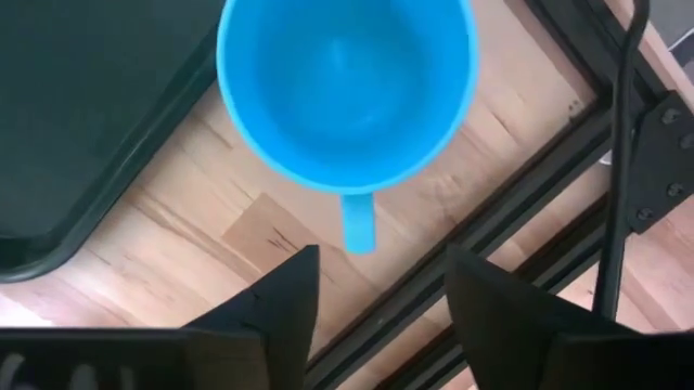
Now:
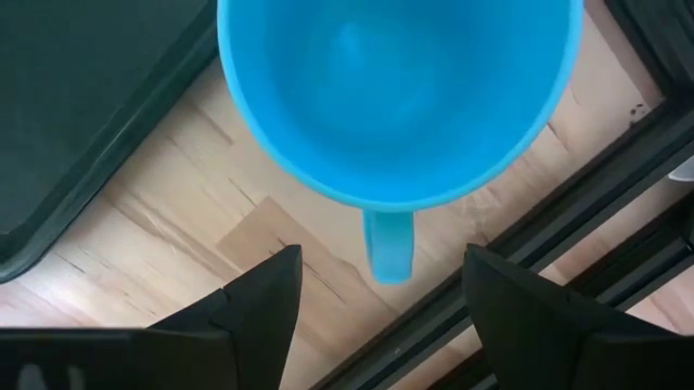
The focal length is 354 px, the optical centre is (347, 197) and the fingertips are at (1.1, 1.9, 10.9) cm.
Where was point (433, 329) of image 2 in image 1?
[410, 301]
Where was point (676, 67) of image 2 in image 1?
[599, 70]
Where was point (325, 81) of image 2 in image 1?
[307, 94]
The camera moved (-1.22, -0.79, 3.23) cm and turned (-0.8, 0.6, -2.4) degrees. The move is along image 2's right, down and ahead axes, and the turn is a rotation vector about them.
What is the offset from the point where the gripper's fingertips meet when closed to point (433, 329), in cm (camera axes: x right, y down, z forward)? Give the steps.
Same point in image 1: (410, 301)
Lens distortion: small
Without the rotation = (410, 301) rotated by (0.8, -0.6, 2.4) degrees = (402, 298)
Parallax in x = 402 - 433 = -31 px
Pixels from centre = 402 - 347 = 55 px
Depth = (focal length * move right - pixels from centre * move ahead) / parallax = (354 * (-1.22) - 55 * 3.23) / (-31) = (-431.88 - 177.65) / (-31) = -609.53 / (-31) = 19.7 cm
Right of the camera = (x - centre x) * depth / focal length = (433 - 347) * 19.7 / 354 = 4.8 cm
Down from the camera = (y - centre y) * depth / focal length = (329 - 197) * 19.7 / 354 = 7.3 cm
From the fingertips = (right, down, depth) - fingertips = (4.8, 7.3, 19.7) - (1.1, 1.9, 10.9) = (3.7, 5.4, 8.8) cm
Would the fingertips close on that exact spot? no
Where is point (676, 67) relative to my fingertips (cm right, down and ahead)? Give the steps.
Same point in image 1: (599, 70)
Lens distortion: small
Without the rotation = (599, 70) rotated by (0.8, -0.6, 2.4) degrees = (600, 76)
Parallax in x = 600 - 676 = -76 px
Pixels from centre = 600 - 347 = 253 px
Depth = (focal length * move right - pixels from centre * move ahead) / parallax = (354 * (-1.22) - 253 * 3.23) / (-76) = (-431.88 - 817.19) / (-76) = -1249.07 / (-76) = 16.4 cm
Right of the camera: about 15.4 cm
Down from the camera: about -6.1 cm
From the fingertips = (right, down, depth) - fingertips = (15.4, -6.1, 16.4) - (1.1, 1.9, 10.9) = (14.3, -8.0, 5.5) cm
Would the fingertips close on that exact spot? no
